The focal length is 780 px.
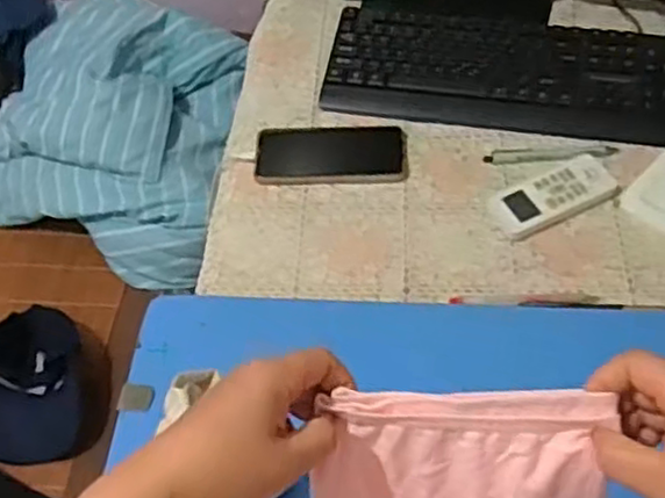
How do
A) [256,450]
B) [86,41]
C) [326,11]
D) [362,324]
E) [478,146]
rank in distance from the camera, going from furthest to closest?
[86,41], [326,11], [478,146], [362,324], [256,450]

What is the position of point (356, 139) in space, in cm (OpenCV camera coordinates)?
(2.7, -12.2, 88.2)

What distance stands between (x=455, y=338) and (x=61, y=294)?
69.8 cm

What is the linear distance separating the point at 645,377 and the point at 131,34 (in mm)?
1079

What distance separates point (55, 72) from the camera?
125.1 centimetres

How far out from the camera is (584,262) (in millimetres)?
771

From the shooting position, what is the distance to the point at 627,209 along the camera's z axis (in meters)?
0.80

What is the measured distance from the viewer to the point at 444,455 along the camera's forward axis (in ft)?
1.35

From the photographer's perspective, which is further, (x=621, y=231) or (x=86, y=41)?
(x=86, y=41)

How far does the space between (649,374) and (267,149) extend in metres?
0.58

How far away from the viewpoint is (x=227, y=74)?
1.33 meters

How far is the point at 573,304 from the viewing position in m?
0.74

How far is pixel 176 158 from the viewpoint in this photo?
119.3 cm

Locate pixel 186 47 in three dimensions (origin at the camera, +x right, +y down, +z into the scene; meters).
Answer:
(-0.239, -0.332, 1.300)

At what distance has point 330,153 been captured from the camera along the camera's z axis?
2.861ft

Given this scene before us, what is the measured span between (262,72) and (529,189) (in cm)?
36.9

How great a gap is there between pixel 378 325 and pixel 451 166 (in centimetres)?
20.7

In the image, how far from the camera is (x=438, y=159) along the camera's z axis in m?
0.86

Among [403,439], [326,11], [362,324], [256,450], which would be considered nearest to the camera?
[256,450]

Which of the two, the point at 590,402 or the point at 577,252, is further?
the point at 577,252

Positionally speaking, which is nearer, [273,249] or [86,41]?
[273,249]

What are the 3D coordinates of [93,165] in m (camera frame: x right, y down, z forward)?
(-0.357, -0.125, 1.178)

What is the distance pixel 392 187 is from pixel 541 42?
10.16 inches
